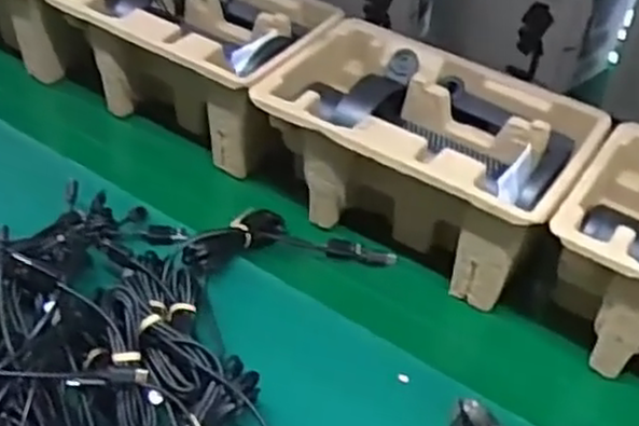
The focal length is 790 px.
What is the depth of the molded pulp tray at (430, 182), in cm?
60.4
